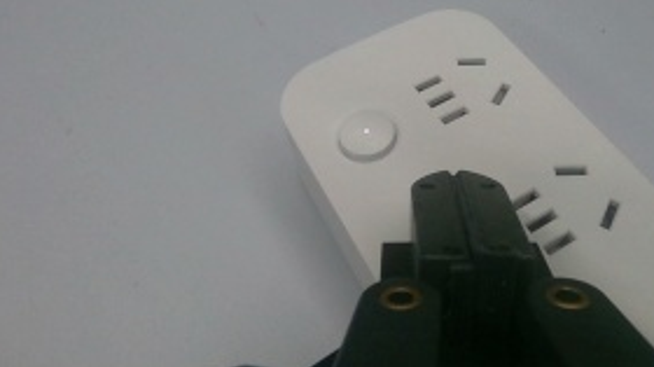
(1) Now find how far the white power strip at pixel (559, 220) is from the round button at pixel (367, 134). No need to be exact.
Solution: 5 cm
